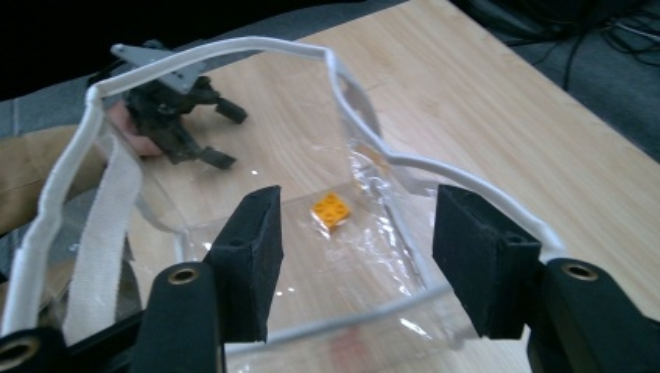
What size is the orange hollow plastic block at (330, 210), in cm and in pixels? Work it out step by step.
Actual size: about 3.3 cm
Edge pixels: (320, 199), (340, 221)
Size in pixels = sqrt((340 - 320)^2 + (221 - 199)^2) = 30 px
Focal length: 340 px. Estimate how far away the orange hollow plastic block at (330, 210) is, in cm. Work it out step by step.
Distance = focal length * actual size / size in pixels = 340 * 3.3 / 30 = 37.4 cm
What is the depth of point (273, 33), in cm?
143.9
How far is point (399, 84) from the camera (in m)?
0.495
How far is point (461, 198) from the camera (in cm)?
9.3
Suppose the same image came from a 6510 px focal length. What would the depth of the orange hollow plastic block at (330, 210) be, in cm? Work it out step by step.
Distance = focal length * actual size / size in pixels = 6510 * 3.3 / 30 = 716.1 cm
